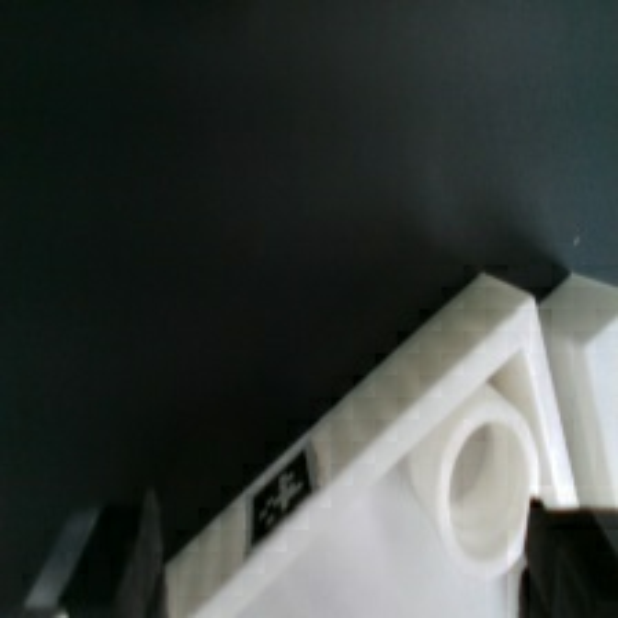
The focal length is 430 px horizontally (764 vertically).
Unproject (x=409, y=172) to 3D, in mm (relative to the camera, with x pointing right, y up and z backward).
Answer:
(34, 26, -152)

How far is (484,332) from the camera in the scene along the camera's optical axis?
5.17 inches

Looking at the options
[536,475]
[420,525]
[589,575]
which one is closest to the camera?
[589,575]

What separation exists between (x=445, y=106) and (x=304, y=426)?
0.262ft

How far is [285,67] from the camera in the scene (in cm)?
14.3

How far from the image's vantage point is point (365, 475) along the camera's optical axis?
12.7cm

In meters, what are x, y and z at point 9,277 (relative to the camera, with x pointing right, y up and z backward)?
(-0.097, 0.005, -0.139)

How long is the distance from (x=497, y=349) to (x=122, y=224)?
0.391 feet

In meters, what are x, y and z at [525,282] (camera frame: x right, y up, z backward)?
(0.078, 0.004, -0.161)

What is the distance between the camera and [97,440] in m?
0.146

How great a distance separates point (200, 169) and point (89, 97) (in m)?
0.036

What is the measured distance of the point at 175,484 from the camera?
0.493 ft

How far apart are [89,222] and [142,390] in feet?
0.114

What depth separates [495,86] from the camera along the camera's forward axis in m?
0.153

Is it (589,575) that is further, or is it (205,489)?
(205,489)

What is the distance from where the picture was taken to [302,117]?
145 millimetres

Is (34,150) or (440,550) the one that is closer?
(34,150)

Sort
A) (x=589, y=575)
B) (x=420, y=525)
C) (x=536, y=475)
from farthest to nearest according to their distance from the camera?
1. (x=420, y=525)
2. (x=536, y=475)
3. (x=589, y=575)

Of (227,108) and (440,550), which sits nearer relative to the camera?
(227,108)

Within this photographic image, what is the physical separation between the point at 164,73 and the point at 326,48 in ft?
0.173

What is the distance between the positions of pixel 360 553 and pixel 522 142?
0.102 meters

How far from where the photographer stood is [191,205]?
14.3 centimetres

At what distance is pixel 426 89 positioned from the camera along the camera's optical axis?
15.0 cm
